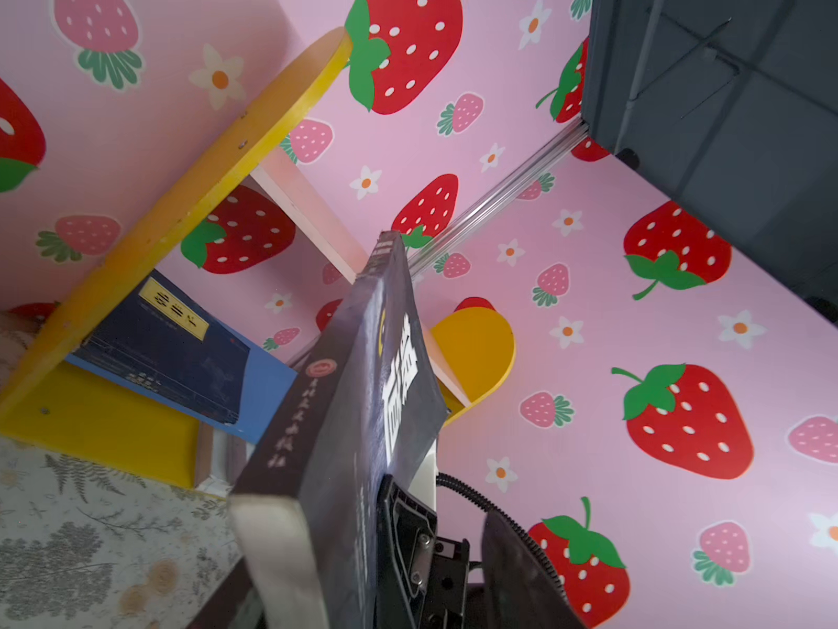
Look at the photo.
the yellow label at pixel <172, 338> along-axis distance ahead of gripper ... 33.2 cm
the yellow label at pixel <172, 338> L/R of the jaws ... left
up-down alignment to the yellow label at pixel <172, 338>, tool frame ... 11.8 cm down
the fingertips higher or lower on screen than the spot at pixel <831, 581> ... higher
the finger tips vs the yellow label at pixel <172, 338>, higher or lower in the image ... lower
